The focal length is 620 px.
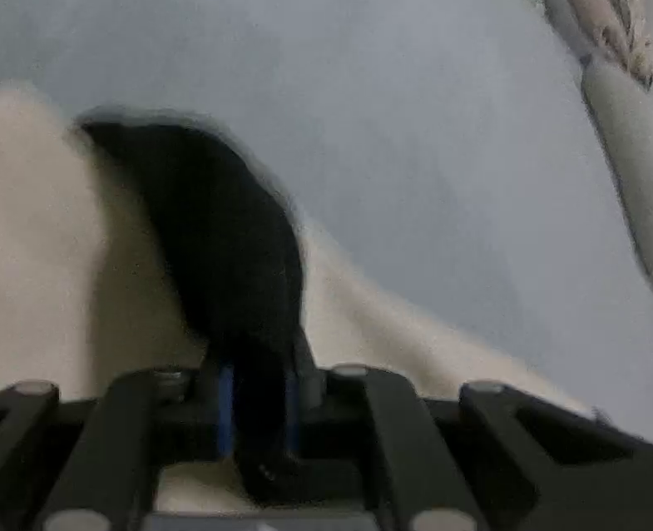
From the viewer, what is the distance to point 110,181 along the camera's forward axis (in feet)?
0.53

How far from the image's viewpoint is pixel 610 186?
1.07 meters

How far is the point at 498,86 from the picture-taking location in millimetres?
665

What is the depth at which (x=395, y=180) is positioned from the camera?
1.145 feet

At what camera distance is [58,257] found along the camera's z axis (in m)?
0.14

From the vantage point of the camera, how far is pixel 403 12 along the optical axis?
50.9 cm

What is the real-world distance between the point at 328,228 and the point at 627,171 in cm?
111.2

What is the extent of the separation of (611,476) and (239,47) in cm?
25.5

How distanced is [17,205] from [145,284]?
3.9 centimetres

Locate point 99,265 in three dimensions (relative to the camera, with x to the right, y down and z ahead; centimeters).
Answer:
(-5.8, 0.1, 15.2)

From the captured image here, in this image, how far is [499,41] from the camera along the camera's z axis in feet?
2.58

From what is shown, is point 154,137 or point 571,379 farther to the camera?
point 571,379

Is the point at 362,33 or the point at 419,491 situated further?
the point at 362,33

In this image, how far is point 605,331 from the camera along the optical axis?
0.62 m

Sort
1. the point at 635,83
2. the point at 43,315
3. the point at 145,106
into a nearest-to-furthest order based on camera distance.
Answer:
the point at 43,315
the point at 145,106
the point at 635,83

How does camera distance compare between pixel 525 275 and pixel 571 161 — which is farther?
pixel 571 161

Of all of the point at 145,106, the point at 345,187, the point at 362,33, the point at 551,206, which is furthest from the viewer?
the point at 551,206

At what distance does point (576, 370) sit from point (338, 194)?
1.018 feet

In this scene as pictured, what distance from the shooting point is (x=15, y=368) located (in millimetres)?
126

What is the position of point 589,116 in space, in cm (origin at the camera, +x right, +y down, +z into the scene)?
(58.7, -31.3, 125.4)

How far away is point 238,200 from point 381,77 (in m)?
0.27

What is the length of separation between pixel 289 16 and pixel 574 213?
19.82 inches

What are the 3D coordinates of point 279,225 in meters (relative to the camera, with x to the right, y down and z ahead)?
(-0.012, -0.010, 0.153)
